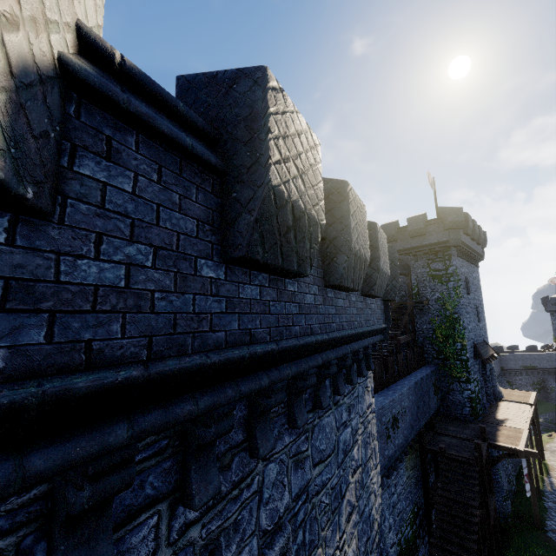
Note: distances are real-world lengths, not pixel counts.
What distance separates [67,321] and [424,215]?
91.4 ft

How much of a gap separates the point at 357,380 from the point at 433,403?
18.2 m

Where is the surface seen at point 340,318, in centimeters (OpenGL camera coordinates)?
(118, -77, -528)

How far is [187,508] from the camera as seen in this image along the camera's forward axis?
8.25ft

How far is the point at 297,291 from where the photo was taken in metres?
3.81

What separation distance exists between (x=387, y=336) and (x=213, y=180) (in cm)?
845

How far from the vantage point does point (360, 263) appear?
5.19 meters

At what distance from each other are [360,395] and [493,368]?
91.7 feet

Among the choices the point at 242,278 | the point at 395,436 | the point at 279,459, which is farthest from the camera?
the point at 395,436

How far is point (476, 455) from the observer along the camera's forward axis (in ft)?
50.7

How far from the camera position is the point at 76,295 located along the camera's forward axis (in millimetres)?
1484

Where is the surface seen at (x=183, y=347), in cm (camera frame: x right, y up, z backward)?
(-70, -52, -206)

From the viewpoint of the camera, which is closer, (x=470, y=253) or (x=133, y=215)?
(x=133, y=215)

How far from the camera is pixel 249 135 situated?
2512 millimetres

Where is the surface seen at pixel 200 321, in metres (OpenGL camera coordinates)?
(-0.62, -0.35, -2.22)

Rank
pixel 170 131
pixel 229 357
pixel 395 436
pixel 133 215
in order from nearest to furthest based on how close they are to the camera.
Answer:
pixel 133 215 < pixel 170 131 < pixel 229 357 < pixel 395 436

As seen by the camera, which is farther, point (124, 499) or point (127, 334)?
point (124, 499)

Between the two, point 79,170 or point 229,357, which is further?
point 229,357

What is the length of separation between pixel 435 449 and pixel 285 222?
2045 cm

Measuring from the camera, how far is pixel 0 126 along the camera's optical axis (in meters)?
1.04

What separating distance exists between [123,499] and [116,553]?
0.34 m

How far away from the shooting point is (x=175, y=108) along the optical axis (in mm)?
2254

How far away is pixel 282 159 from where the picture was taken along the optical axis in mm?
2627
